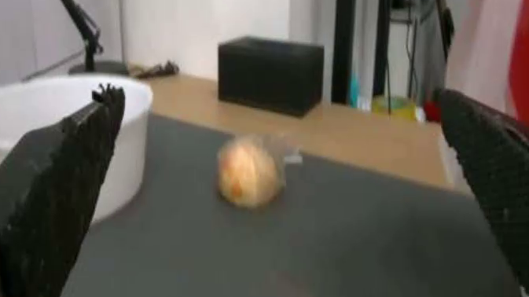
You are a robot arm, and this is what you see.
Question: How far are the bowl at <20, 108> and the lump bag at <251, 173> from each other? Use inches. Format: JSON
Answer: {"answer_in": 13.2}

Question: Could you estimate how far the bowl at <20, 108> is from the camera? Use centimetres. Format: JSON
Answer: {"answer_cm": 53.3}

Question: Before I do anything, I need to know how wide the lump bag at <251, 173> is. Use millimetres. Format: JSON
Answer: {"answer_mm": 86}

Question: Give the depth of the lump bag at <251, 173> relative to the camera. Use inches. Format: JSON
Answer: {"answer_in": 18.3}

